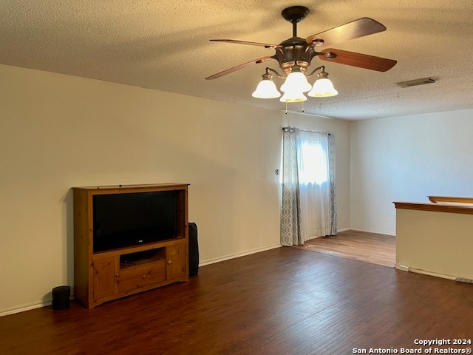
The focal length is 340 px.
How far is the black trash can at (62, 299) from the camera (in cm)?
323.8
